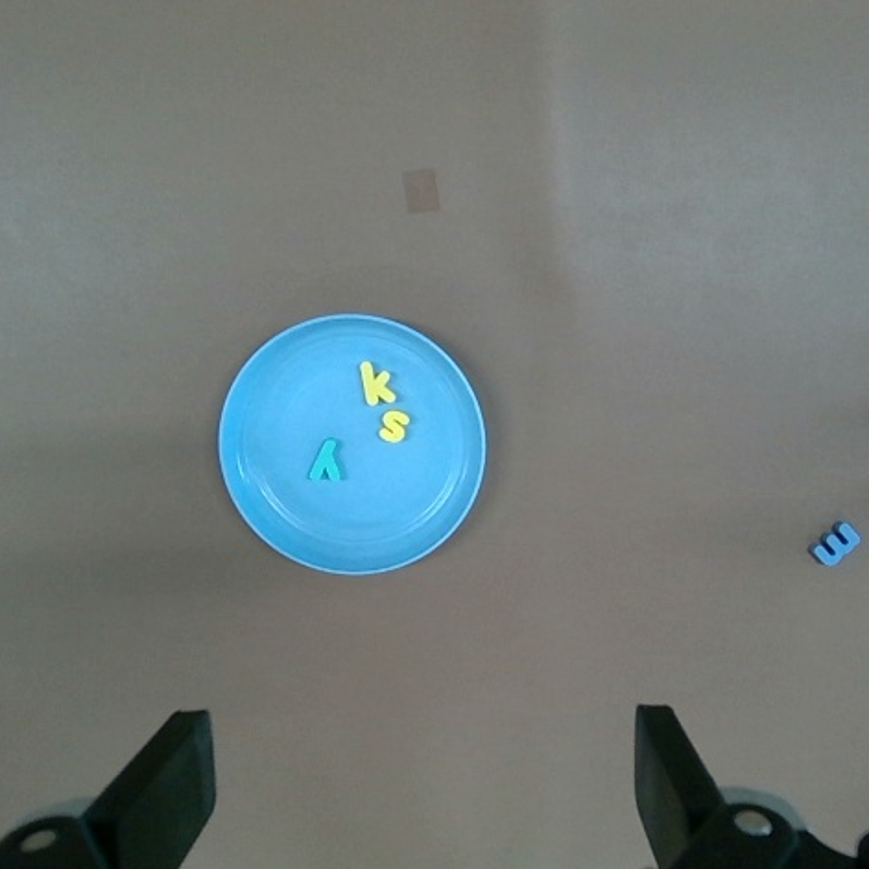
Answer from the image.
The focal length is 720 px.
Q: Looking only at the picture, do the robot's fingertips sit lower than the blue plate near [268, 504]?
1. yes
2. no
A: 1
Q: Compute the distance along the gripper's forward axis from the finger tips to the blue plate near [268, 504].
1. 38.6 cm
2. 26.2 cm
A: 1
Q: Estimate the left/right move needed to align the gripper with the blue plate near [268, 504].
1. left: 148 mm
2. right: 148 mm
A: 1
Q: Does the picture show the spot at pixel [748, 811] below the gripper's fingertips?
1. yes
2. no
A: 1
